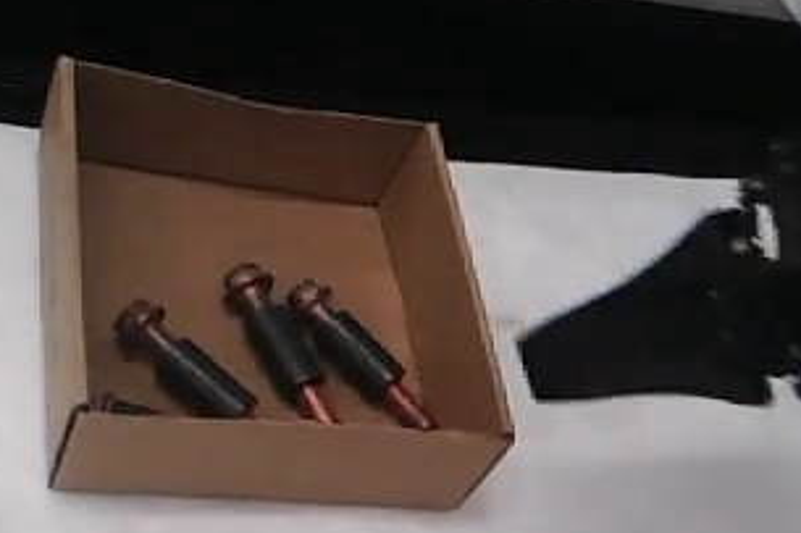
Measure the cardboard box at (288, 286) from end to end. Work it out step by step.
True span ≈ 15.7 cm
Opposite edges: (44, 274), (479, 296)
Span in the image = sqrt((479 - 44)^2 + (296 - 274)^2) = 436 px
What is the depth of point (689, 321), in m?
0.36
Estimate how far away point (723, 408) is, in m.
0.57
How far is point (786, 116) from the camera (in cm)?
72.3
